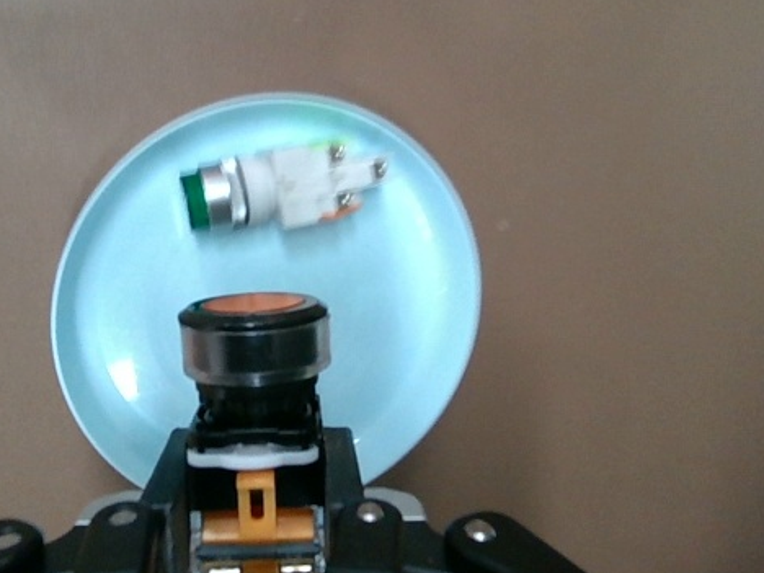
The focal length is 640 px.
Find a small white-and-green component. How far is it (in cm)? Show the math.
Location: (309, 185)
Edges: (186, 204), (386, 172)
Apparent size = sqrt((386 - 186)^2 + (204 - 172)^2) = 203 px
True size: about 7.9 cm
Distance = focal length * true size / apparent size = 640 * 7.9 / 203 = 24.9 cm
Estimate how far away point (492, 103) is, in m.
0.296
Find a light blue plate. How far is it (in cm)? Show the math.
Location: (392, 268)
Edges: (55, 293), (479, 283)
Apparent size = sqrt((479 - 55)^2 + (293 - 283)^2) = 424 px
True size: about 18.3 cm
Distance = focal length * true size / apparent size = 640 * 18.3 / 424 = 27.6 cm
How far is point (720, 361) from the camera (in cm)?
36.3
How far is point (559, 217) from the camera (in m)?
0.316
